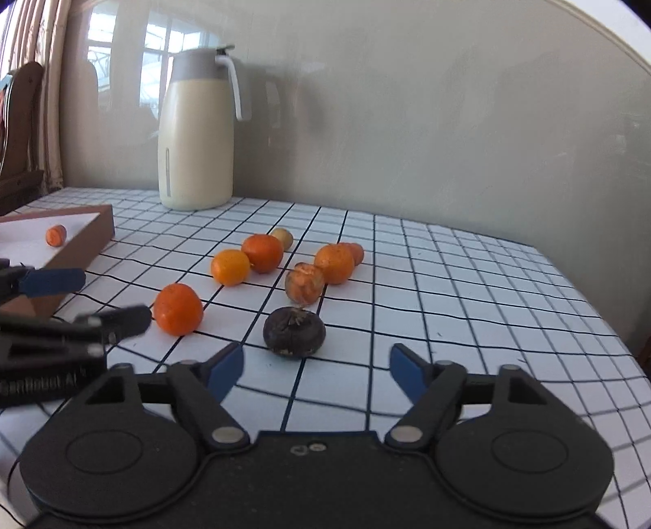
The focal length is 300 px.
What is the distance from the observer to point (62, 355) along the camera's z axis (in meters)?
0.078

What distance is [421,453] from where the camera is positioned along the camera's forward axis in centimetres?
5.1

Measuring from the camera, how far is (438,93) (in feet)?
1.387

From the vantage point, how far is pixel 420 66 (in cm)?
40.6

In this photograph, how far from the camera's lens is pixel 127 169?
0.585 m

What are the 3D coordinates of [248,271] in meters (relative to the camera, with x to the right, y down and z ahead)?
(-0.064, -0.005, 0.276)

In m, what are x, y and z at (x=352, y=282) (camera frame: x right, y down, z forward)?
(0.034, 0.005, 0.304)

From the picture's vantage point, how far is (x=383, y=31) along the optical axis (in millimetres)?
388

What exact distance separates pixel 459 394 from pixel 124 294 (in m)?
0.282

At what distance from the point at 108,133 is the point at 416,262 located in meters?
0.738

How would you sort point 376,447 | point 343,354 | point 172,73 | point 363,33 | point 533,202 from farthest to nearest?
point 533,202, point 363,33, point 172,73, point 343,354, point 376,447

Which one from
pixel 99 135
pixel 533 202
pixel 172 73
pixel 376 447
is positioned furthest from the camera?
pixel 99 135

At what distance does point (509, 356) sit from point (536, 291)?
0.561ft

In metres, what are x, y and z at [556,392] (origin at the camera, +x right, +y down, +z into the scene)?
(0.193, 0.094, 0.176)

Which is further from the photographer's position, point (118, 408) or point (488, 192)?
point (488, 192)

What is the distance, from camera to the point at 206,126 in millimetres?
399

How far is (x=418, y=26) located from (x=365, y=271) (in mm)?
444

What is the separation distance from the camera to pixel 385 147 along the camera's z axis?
0.486 m

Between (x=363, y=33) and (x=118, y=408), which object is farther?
(x=363, y=33)

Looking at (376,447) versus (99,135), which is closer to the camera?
(376,447)

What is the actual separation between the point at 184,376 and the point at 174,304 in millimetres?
134

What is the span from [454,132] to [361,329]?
41.3cm

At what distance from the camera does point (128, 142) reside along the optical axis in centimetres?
55.5
